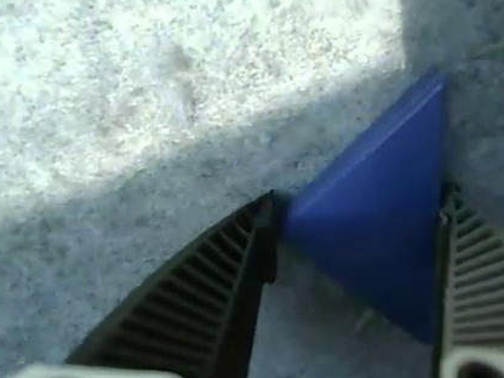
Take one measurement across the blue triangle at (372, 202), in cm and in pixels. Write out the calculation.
Real span ≈ 3.1 cm
Endpoints: (292, 198), (440, 207)
Apparent span = √((440 - 292)² + (207 - 198)²) = 148 px
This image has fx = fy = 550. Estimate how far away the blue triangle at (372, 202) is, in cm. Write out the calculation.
Depth = focal length × real span / apparent span = 550 × 3.1 / 148 = 11.5 cm
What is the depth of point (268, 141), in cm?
11.4
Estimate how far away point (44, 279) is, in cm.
13.1
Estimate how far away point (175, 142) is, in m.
0.11
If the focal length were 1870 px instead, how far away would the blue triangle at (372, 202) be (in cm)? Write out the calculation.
Depth = focal length × real span / apparent span = 1870 × 3.1 / 148 = 39.2 cm
